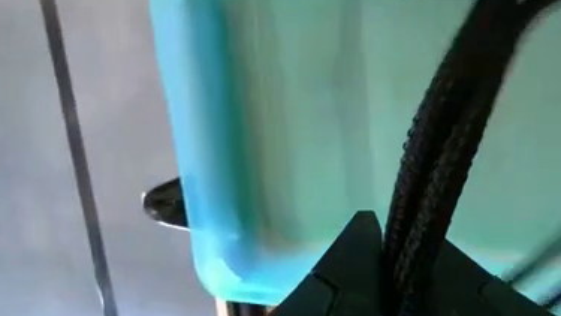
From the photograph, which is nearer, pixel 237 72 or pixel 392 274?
pixel 392 274

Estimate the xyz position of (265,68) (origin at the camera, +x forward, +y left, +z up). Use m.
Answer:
(0.314, 0.009, 0.057)

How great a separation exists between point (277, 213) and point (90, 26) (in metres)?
1.55

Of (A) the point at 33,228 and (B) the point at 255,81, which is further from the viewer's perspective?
(A) the point at 33,228

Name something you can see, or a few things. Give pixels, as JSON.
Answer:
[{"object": "black braided cable", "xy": [466, 93]}]

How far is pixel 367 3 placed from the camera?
271mm

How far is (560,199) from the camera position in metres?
0.24

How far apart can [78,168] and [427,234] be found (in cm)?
193.4

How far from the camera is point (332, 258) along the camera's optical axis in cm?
8.0

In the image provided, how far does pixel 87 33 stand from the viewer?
1694mm

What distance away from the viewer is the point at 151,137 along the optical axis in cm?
162.9

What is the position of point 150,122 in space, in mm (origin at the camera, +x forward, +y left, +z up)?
(1619, 408, 114)

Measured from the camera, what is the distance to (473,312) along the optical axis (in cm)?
6.1

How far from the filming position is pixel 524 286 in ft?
0.84

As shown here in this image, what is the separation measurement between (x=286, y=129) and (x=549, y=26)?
16.4 centimetres

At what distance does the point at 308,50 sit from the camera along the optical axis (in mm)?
296

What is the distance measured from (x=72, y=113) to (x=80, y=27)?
30.0 cm

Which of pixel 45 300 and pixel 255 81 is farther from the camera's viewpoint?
pixel 45 300
